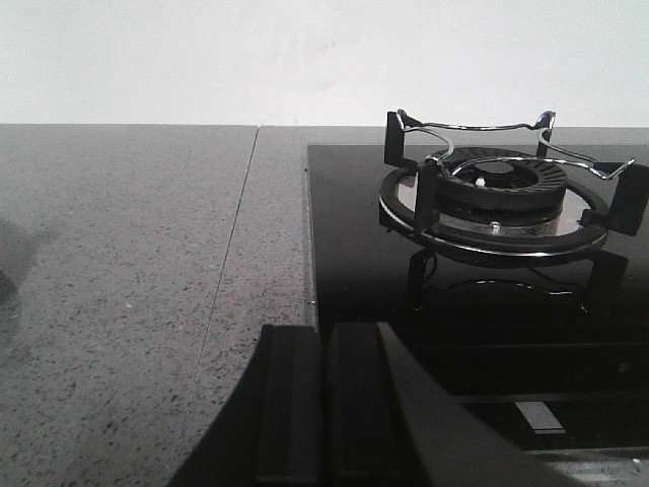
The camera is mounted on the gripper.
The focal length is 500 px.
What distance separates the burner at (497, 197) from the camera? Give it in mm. 360mm
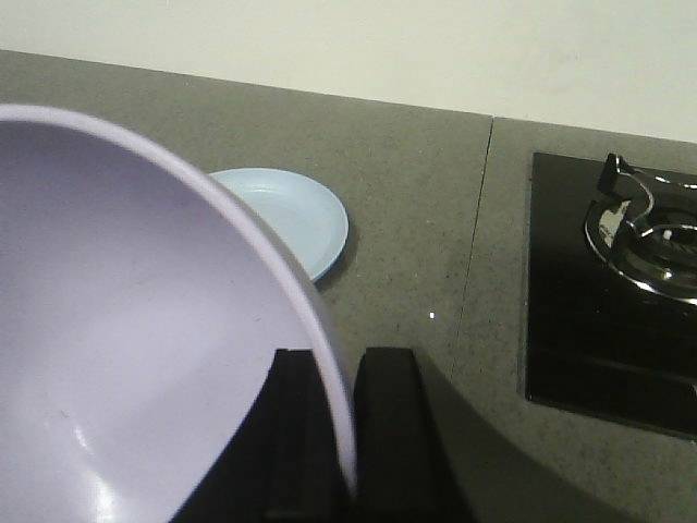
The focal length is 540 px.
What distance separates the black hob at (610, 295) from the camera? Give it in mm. 542mm
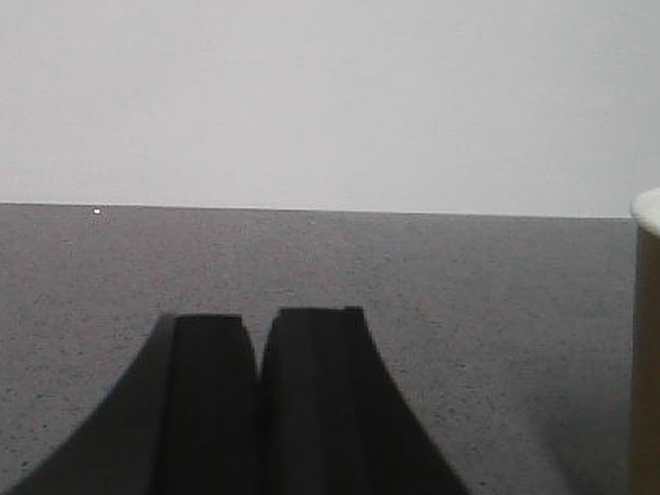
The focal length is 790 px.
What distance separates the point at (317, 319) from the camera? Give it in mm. 111mm
